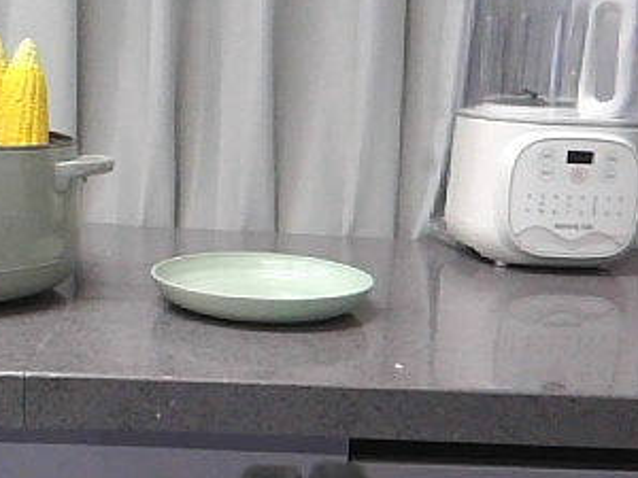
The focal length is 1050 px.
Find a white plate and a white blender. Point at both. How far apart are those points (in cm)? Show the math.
White plate: pixel (245, 300), depth ≈ 82.4 cm
White blender: pixel (547, 173), depth ≈ 107.6 cm
Difference across the image ≈ 31.9 cm
Depth difference = 107.6 - 82.4 = 25.2 cm
Distance = √(difference across the image² + depth difference²) = √(31.9² + 25.2²) = 40.7 cm
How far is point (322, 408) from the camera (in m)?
0.70
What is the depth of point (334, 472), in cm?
11.1
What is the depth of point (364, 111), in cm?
127.4
